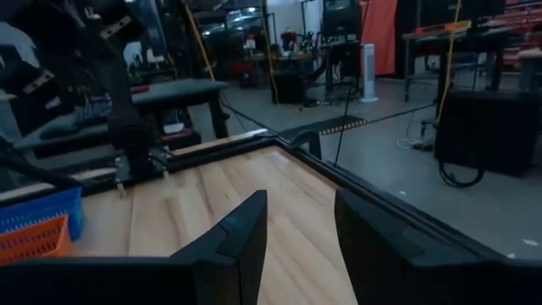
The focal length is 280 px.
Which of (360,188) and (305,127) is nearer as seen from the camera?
(360,188)

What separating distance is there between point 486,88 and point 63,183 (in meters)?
2.960

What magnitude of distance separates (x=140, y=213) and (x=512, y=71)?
9.940ft

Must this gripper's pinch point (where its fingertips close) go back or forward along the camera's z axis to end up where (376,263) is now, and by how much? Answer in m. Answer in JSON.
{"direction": "back", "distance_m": 0.038}

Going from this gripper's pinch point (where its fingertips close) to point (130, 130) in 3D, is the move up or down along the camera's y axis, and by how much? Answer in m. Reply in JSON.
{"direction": "up", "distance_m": 0.071}

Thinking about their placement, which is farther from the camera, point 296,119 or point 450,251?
point 296,119

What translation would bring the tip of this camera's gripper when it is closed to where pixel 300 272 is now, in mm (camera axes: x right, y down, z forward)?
(24, 135, 247)

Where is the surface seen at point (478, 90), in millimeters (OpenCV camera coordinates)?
(1611, -498, 2143)

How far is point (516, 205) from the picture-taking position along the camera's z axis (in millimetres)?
1648

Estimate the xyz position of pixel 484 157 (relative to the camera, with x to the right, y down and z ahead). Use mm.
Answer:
(1549, 25, 2002)

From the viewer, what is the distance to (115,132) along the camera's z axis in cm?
61.9

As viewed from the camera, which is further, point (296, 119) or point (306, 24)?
point (306, 24)

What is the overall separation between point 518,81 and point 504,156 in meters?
0.627

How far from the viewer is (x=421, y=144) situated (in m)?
2.630

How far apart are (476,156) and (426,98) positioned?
2364mm

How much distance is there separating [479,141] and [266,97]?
12.291 ft

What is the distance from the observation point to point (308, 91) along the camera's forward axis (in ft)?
16.642

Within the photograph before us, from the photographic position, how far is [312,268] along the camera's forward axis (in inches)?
14.14

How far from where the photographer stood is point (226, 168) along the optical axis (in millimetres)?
699

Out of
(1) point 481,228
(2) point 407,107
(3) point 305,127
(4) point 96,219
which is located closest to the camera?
(4) point 96,219

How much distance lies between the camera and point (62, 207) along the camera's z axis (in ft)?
1.734

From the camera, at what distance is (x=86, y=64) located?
0.384 m

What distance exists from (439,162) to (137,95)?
84.43 inches

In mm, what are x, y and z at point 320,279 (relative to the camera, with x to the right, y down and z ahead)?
(59, 156, 342)

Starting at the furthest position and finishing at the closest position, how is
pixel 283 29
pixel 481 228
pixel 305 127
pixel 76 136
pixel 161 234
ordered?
pixel 283 29, pixel 305 127, pixel 481 228, pixel 76 136, pixel 161 234

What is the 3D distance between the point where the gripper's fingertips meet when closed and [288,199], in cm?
42.2

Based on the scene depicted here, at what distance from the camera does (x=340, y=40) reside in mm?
4464
